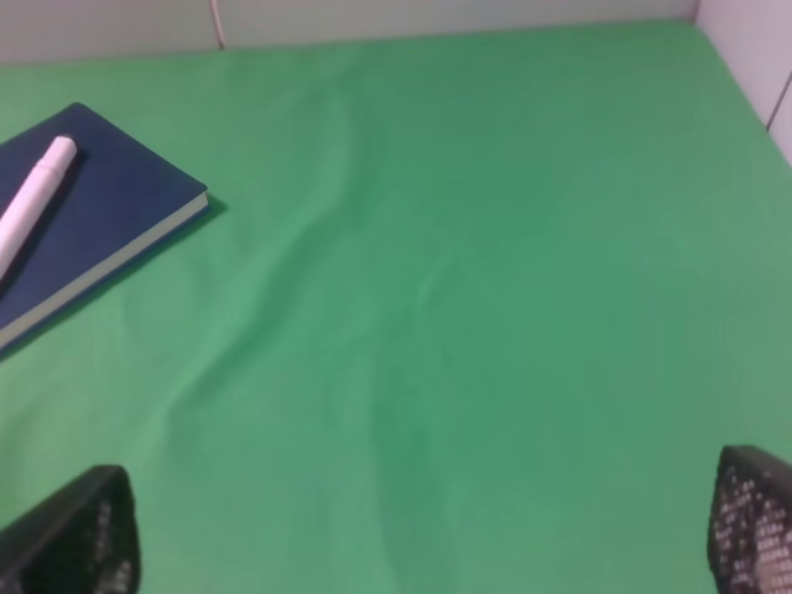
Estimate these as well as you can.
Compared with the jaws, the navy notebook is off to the left.
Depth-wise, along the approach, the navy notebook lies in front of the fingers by 0.392 m.
